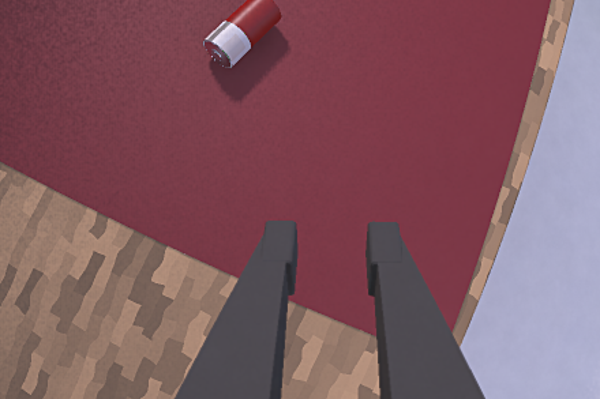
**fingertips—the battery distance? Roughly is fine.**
20 cm

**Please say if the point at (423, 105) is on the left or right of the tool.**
right

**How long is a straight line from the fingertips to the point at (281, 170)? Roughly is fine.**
17 cm

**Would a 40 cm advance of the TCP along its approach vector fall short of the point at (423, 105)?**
no

